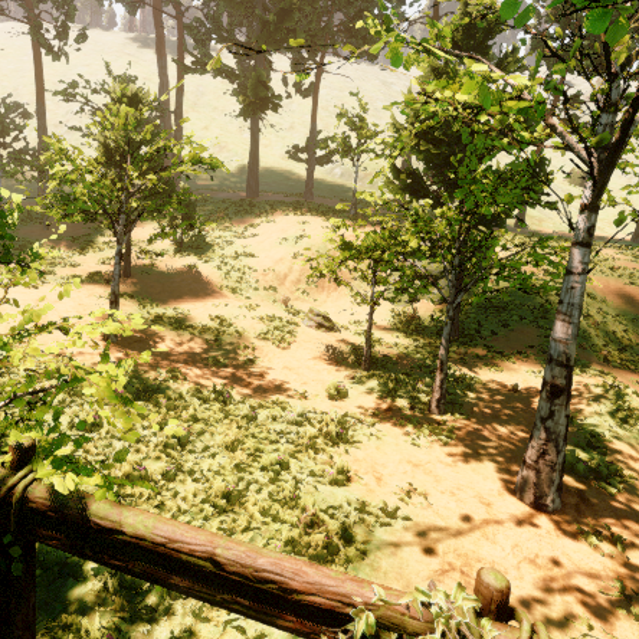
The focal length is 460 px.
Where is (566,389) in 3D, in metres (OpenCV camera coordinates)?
(4.68, 1.27, 9.44)

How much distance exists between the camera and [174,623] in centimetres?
626

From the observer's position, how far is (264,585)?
2896 mm

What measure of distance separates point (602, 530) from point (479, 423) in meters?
3.79

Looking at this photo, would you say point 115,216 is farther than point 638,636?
Yes

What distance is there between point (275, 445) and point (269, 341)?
6873 millimetres

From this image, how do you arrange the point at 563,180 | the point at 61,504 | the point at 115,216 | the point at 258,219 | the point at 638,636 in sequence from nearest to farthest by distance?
the point at 61,504, the point at 638,636, the point at 115,216, the point at 258,219, the point at 563,180

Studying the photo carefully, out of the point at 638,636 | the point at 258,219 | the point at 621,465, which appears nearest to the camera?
the point at 638,636

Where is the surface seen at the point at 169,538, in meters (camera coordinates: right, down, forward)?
(-0.97, 1.37, 3.03)

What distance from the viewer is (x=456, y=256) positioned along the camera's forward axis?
486 inches

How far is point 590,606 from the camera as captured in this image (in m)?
7.99

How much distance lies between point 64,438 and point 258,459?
6.90 metres

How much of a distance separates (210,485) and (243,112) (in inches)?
1125

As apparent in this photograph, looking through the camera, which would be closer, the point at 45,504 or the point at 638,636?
the point at 45,504

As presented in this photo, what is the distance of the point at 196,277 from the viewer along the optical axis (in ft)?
75.2

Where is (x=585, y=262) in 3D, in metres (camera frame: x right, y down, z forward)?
(4.93, -1.12, 8.95)

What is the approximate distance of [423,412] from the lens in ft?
44.1

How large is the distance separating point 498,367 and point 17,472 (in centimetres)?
1707

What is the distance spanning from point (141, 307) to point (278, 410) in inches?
350

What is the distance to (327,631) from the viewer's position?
9.43 feet

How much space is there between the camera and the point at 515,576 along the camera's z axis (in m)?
8.25

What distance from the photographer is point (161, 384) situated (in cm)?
1300

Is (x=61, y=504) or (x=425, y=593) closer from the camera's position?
(x=425, y=593)
